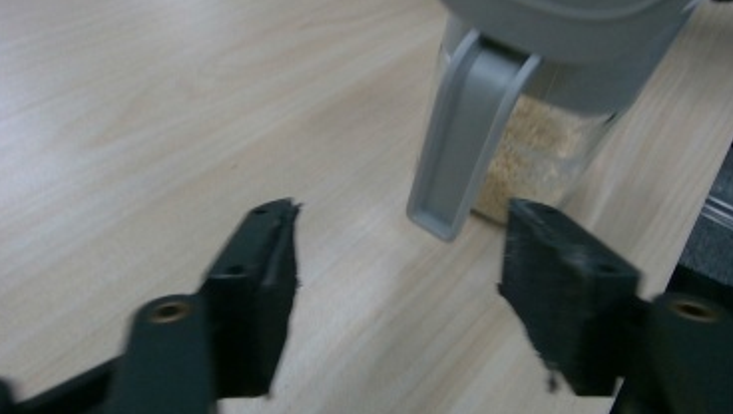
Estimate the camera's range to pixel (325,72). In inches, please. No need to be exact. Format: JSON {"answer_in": 10}
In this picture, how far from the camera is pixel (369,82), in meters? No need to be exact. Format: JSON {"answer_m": 0.26}
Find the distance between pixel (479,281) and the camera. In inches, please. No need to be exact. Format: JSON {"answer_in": 7}
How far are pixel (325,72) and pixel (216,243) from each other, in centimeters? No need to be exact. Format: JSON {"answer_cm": 14}
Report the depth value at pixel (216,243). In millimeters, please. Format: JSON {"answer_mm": 178}
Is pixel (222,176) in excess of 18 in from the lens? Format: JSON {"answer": false}
